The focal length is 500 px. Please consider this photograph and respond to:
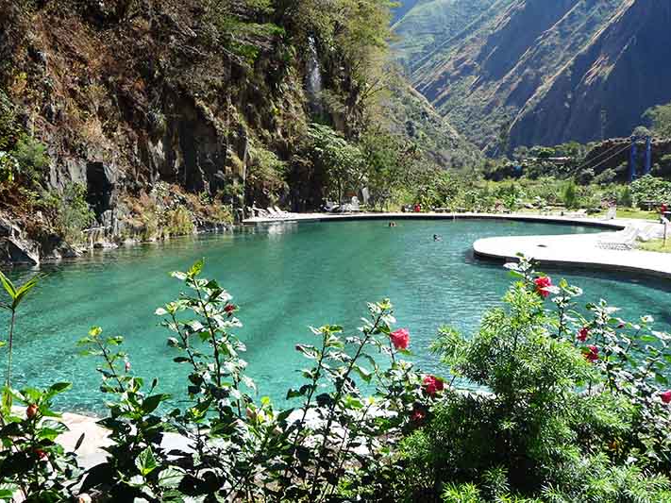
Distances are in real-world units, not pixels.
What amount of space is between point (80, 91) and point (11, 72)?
2.60 metres

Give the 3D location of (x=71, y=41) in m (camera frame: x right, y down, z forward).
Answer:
(-7.54, -6.01, 14.29)

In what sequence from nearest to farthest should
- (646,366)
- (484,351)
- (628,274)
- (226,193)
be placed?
(484,351) → (646,366) → (628,274) → (226,193)

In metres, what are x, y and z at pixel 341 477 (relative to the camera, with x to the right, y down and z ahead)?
(0.03, 1.03, 2.25)

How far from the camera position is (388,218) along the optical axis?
23.9 metres

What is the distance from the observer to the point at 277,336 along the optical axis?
648cm

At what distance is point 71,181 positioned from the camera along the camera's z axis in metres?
12.7

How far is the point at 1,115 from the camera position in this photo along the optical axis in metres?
10.8

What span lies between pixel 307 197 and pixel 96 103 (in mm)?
13596

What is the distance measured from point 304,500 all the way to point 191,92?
1895 centimetres

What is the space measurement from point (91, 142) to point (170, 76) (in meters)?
5.14

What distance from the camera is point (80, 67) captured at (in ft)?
47.8

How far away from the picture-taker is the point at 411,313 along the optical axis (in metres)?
7.48

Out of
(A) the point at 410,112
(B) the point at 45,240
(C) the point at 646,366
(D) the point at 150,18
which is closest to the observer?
(C) the point at 646,366

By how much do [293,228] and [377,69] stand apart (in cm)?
1842

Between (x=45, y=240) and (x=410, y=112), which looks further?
(x=410, y=112)

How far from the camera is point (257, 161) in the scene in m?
22.9

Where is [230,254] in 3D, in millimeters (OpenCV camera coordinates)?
(-2737, 74, 13021)

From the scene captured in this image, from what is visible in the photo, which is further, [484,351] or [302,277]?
[302,277]

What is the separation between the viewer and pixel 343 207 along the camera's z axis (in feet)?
87.3

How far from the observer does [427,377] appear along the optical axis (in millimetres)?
2149

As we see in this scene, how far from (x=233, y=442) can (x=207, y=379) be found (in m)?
0.30

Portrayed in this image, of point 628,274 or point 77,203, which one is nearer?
point 628,274
